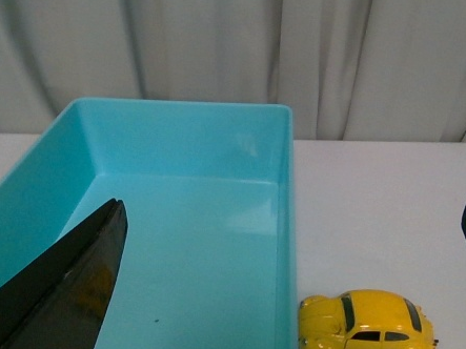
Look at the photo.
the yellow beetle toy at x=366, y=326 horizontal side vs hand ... right
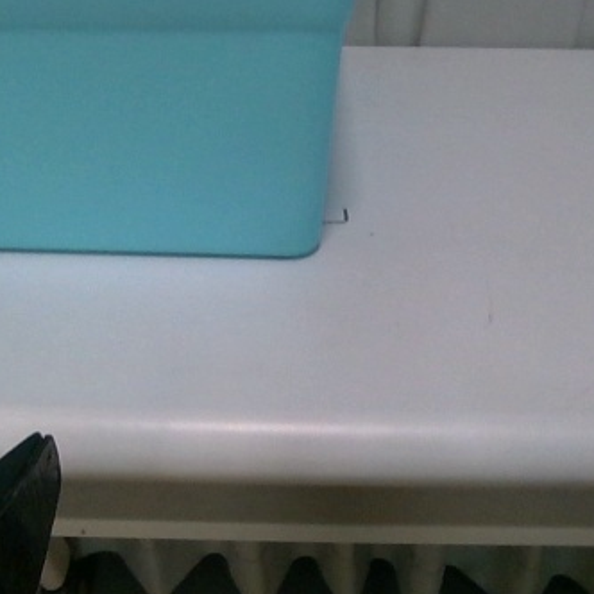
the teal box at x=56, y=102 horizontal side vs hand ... left
